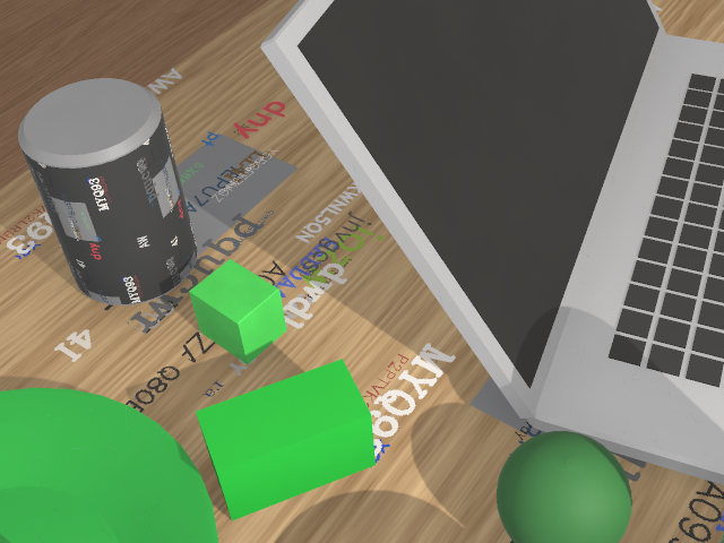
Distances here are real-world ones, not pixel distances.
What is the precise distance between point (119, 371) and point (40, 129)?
0.438 feet

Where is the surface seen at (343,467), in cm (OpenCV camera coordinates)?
(-0.9, 9.3, 43.7)

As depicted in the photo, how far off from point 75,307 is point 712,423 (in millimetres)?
348

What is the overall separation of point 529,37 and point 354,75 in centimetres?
16.4

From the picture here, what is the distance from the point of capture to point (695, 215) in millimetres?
536

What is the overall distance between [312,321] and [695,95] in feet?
1.00

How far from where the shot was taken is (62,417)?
45.4 cm

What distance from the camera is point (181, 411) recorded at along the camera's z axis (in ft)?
1.56

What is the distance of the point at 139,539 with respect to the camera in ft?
1.37

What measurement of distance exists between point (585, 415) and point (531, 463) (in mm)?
74

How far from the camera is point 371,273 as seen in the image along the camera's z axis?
0.54 m

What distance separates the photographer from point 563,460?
37.7cm

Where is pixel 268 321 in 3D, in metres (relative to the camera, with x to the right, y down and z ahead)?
(-0.050, 0.027, 0.491)

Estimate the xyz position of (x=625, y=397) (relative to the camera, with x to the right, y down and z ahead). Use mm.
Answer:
(128, 62, 452)

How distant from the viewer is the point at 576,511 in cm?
36.9

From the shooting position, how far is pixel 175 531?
16.17 inches

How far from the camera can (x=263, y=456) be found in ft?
1.33

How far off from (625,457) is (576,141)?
0.18 m
